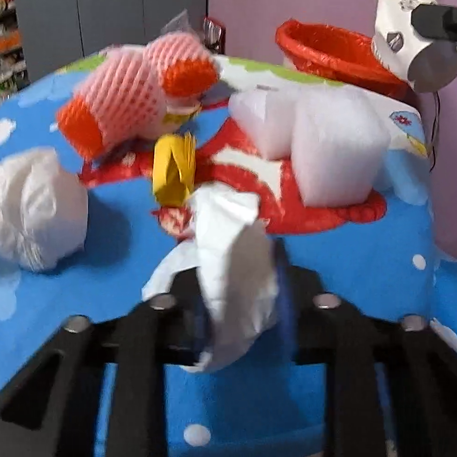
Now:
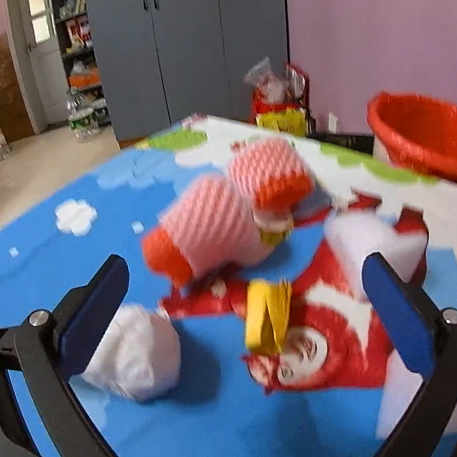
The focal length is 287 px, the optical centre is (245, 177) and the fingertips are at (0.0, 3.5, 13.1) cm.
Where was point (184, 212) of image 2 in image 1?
[95, 79]
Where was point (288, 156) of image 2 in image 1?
[195, 47]
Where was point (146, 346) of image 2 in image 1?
[50, 172]
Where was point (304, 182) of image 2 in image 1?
[210, 69]
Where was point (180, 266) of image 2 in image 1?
[90, 130]
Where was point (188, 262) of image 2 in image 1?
[98, 125]
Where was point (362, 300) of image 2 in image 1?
[270, 159]
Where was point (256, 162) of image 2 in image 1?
[165, 49]
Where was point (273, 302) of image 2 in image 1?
[178, 149]
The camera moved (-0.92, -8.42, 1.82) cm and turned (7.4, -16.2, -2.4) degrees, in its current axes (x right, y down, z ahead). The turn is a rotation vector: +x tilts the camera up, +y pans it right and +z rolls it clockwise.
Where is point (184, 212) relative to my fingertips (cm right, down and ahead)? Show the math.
Match in image 1: (95, 79)
Lens distortion: too large to triangulate
Depth by eye ≈ 21.9 cm
Right of the camera ≈ -4.8 cm
Down from the camera ≈ 2.8 cm
From the fingertips = (right, down, depth) - fingertips = (-4.8, 2.8, 21.9) - (0.0, 3.5, 13.1) = (-4.8, -0.7, 8.8) cm
Would the fingertips close on that exact spot? no
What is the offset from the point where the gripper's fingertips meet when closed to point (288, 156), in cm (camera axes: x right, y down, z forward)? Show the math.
Match in image 1: (195, 47)
Lens distortion: too large to triangulate
Depth by eye ≈ 29.5 cm
Right of the camera = (x - centre x) · depth / focal length = (288 - 245) · 29.5 / 287 = 4.4 cm
Down from the camera = (y - centre y) · depth / focal length = (156 - 177) · 29.5 / 287 = -2.2 cm
From the fingertips = (right, down, depth) - fingertips = (4.4, -2.2, 29.5) - (0.0, 3.5, 13.1) = (4.4, -5.7, 16.4) cm
Would the fingertips close on that exact spot? no
